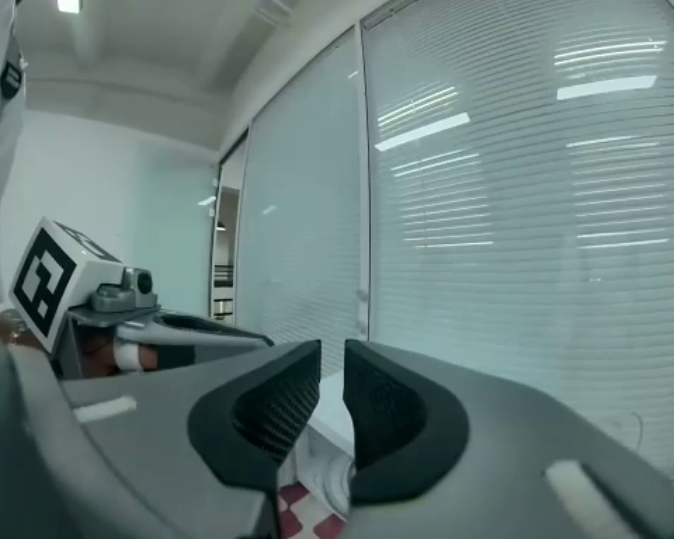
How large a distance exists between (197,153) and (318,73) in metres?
2.08

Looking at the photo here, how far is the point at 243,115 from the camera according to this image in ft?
5.54

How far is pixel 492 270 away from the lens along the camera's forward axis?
410 millimetres

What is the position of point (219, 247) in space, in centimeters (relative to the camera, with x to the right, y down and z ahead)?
(-141.0, -23.6, 235.7)

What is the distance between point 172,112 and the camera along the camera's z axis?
1.82 meters

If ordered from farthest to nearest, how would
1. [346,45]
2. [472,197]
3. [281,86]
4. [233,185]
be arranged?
[233,185] > [281,86] > [346,45] > [472,197]

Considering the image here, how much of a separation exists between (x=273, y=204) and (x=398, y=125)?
0.80 m

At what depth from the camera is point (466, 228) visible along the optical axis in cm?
44.7

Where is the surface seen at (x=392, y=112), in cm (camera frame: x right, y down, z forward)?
(18.4, -51.1, 57.3)

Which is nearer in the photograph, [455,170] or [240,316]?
[455,170]

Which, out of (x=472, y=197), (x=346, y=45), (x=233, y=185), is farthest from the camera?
(x=233, y=185)

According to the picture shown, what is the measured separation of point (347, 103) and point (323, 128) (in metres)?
0.16

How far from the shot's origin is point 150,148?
1.76m

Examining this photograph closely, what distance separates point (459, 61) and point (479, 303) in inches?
27.46

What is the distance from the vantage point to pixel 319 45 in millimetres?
860

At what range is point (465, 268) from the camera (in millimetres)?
451

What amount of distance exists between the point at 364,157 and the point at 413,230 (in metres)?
0.31

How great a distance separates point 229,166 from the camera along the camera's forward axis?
2144mm

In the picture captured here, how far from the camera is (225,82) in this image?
204.8 centimetres

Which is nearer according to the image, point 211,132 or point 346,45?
point 346,45

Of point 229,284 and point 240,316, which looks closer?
point 240,316

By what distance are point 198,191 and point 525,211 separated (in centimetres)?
290.4

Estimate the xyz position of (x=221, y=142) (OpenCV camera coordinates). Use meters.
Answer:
(-1.521, -1.608, 2.250)
